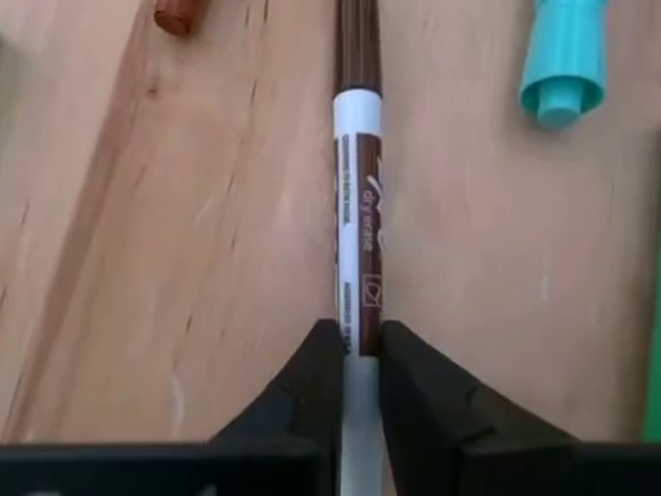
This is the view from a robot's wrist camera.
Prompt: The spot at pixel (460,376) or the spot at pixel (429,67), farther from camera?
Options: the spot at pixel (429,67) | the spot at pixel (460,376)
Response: the spot at pixel (429,67)

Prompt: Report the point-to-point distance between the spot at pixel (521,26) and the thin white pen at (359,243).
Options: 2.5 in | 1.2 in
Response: 2.5 in

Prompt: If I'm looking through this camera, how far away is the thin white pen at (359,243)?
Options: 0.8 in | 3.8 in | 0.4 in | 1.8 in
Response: 3.8 in

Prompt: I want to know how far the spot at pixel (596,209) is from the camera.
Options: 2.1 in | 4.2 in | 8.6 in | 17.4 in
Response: 4.2 in

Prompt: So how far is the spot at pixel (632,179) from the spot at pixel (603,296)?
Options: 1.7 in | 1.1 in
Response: 1.1 in

